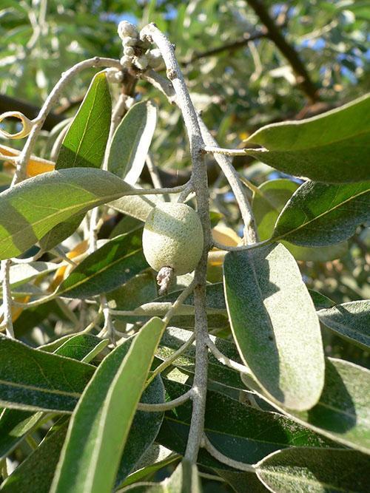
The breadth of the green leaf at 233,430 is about 13mm.
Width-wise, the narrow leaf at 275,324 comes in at 15mm.
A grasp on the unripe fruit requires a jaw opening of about 11mm.
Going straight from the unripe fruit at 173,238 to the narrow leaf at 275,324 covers 24mm.
